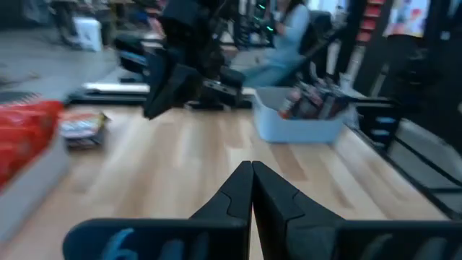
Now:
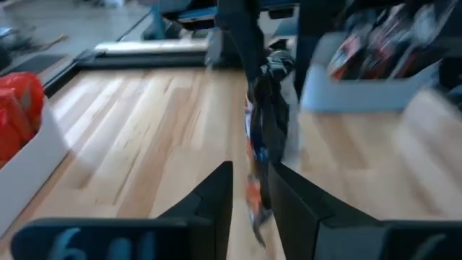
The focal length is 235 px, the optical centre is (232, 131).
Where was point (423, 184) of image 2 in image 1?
[343, 191]
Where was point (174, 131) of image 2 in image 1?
[159, 155]
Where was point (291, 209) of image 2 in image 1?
on the gripper
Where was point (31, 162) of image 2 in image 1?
[43, 172]
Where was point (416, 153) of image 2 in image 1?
[341, 171]
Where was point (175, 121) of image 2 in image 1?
[160, 147]
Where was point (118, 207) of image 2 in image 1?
[115, 208]
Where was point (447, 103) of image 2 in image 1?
[365, 139]
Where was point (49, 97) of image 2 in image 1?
hidden
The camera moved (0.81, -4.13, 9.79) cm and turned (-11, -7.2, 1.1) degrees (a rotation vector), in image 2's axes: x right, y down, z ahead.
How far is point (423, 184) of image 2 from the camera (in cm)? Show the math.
Match in image 1: (343, 191)
Lens distortion: small
Without the rotation = (343, 191) rotated by (11, 7.2, -1.1) degrees = (378, 145)
Parallax in x = 378 - 423 = -45 px
Pixels from centre = 378 - 232 = 146 px
Depth = (focal length * move right - pixels from centre * move ahead) / parallax = (235 * 0.81 - 146 * 9.79) / (-45) = (190.35 - 1429.34) / (-45) = -1238.99 / (-45) = 27.5 cm
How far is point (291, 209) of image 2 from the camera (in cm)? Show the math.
Match in image 1: it moves with the camera, so can't triangulate
Depth by eye ≈ 7.7 cm
